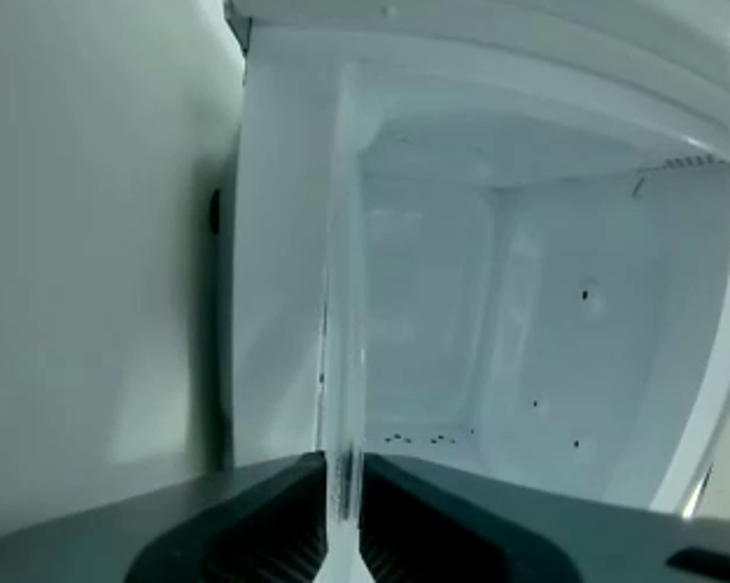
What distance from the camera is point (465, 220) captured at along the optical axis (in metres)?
0.366

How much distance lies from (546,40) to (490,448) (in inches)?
14.79

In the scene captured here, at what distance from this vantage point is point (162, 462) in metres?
0.099

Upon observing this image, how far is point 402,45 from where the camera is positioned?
3.42 inches

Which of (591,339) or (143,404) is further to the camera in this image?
(591,339)

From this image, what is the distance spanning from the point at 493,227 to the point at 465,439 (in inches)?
9.48

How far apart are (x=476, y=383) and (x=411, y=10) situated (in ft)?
1.271

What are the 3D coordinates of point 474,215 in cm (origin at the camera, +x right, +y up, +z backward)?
(11.8, 8.1, -36.5)

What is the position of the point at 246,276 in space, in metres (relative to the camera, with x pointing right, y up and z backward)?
(-0.035, 0.004, -0.100)

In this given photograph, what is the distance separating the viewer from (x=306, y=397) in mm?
107

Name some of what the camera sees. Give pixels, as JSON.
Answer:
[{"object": "clear turntable plate", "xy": [339, 357]}]

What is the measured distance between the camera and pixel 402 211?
35.9 centimetres

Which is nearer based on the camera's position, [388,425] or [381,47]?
[381,47]

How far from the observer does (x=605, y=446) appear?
0.198 m

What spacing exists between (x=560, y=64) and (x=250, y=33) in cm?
9.3

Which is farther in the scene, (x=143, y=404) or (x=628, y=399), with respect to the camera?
(x=628, y=399)

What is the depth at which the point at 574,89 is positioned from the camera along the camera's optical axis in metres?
0.095

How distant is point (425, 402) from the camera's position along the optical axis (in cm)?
40.7
